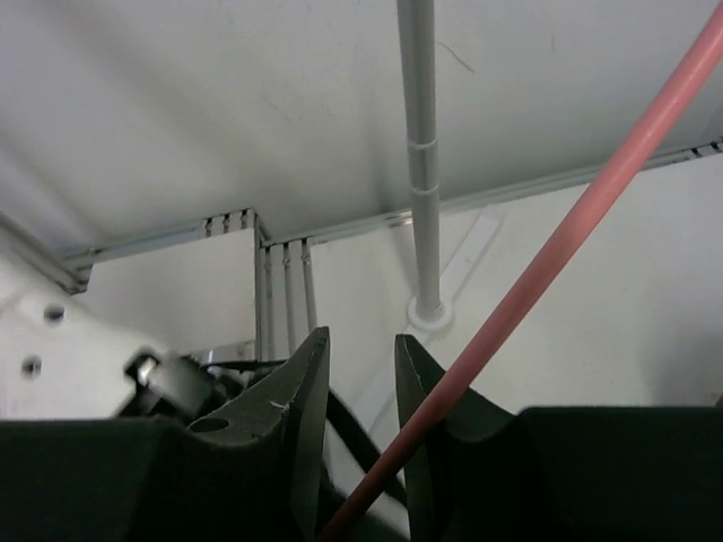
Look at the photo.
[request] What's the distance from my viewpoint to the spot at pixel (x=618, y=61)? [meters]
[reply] 0.620
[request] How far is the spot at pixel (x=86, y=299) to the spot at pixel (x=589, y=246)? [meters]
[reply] 0.727
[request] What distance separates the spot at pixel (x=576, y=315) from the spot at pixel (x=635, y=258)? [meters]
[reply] 0.117
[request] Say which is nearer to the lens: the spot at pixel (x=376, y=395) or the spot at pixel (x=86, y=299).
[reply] spot at pixel (x=376, y=395)
